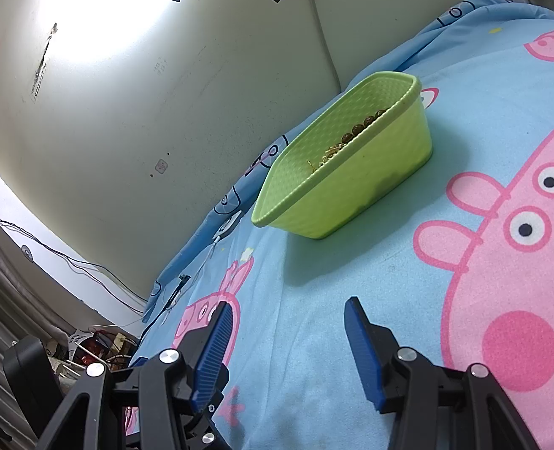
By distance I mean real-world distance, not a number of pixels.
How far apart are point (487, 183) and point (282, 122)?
1.313 ft

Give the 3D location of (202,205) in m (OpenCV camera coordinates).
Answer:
(-0.173, -0.046, 0.585)

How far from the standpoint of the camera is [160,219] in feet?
2.054

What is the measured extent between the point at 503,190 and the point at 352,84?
0.335 m

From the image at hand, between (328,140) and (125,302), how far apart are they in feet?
2.917

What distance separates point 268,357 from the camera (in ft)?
0.552

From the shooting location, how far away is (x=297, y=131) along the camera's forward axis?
1.393 feet

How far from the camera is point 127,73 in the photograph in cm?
40.8

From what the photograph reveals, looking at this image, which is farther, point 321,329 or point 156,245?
point 156,245

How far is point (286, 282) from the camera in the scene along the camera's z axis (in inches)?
8.52

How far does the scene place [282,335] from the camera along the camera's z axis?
0.173 m

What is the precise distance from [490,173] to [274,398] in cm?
18.6

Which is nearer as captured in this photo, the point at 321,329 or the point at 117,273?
the point at 321,329

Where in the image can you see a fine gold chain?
[328,154]

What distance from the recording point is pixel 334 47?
1.173 feet

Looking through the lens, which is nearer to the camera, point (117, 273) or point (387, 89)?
point (387, 89)

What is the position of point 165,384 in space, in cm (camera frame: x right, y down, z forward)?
(-3.5, 4.8, 6.3)

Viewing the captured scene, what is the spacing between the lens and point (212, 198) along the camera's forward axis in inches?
22.52
